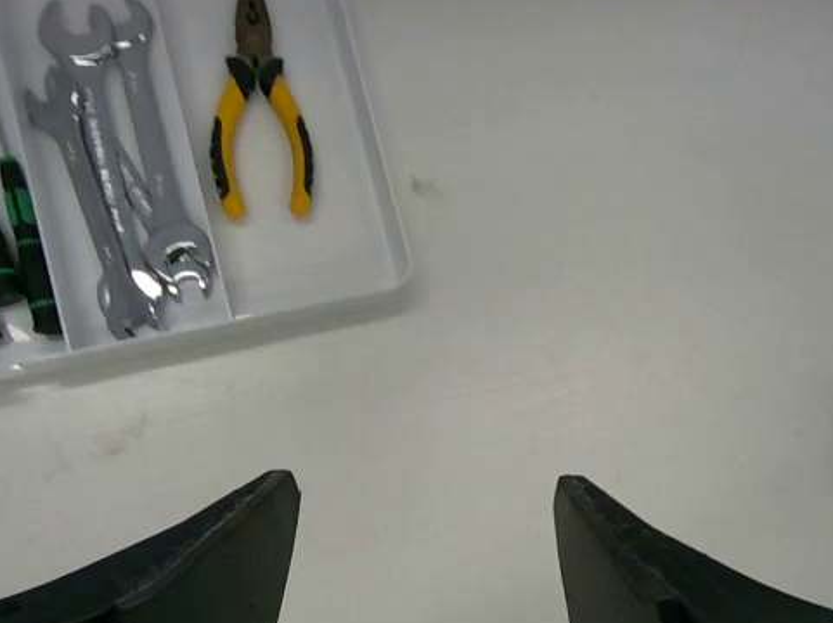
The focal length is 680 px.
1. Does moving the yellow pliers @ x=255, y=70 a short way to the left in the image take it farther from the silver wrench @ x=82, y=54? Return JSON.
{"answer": "no"}
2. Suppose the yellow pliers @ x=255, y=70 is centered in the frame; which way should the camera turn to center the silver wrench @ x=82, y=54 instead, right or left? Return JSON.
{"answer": "left"}
